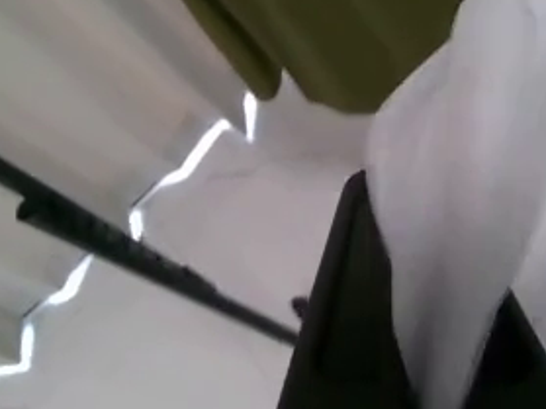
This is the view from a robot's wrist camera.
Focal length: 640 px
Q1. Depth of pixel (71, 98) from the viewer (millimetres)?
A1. About 1360 mm.

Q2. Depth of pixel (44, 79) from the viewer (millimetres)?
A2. About 1299 mm.

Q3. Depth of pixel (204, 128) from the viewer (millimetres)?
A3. About 1612 mm.

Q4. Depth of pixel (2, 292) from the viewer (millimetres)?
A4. About 1582 mm.

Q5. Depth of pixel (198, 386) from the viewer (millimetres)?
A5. About 1334 mm.

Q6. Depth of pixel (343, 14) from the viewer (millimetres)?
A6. About 692 mm.

